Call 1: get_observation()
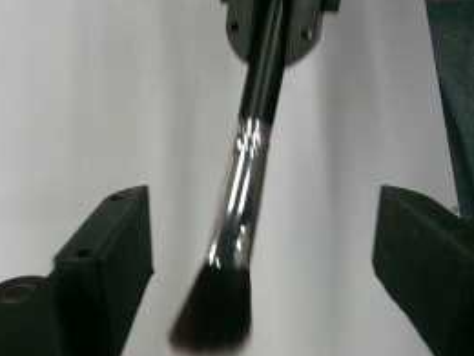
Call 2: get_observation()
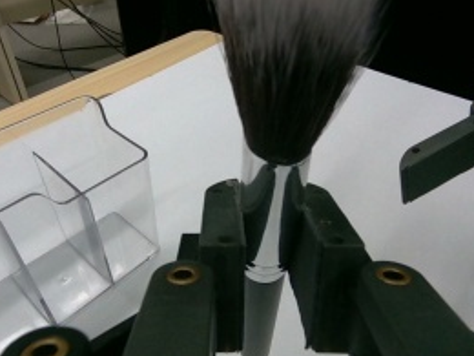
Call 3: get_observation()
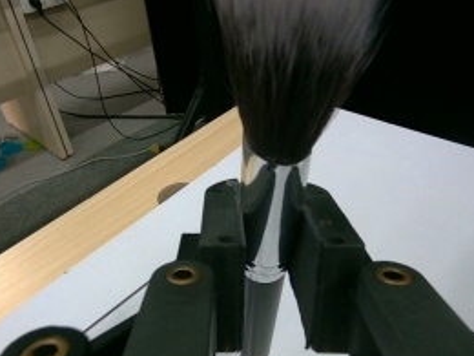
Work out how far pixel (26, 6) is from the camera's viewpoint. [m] 1.333m
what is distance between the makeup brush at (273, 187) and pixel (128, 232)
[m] 0.330m
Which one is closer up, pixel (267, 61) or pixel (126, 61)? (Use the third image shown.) pixel (267, 61)
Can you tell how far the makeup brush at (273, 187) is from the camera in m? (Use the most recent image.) 0.084m
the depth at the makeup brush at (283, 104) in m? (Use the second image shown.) 0.072m
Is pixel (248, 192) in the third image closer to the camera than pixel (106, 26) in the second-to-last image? yes
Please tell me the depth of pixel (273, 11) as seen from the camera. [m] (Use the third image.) 0.062m
